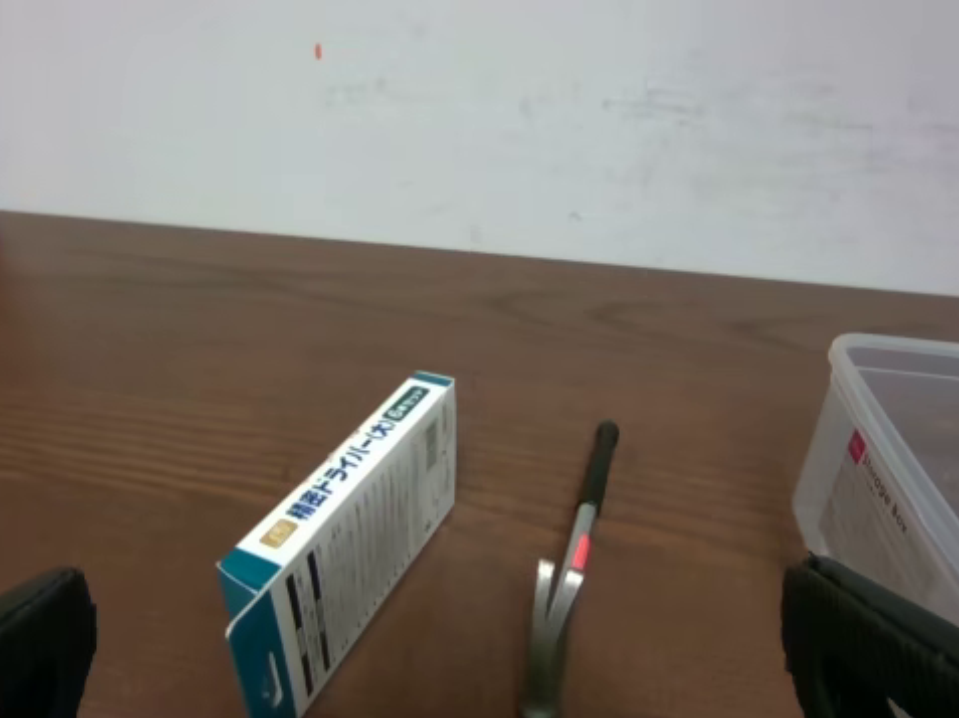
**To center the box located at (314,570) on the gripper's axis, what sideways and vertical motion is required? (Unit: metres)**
Shift 0.049 metres to the left and 0.092 metres down.

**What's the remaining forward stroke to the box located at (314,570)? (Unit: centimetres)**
I'd say 10.1 centimetres.

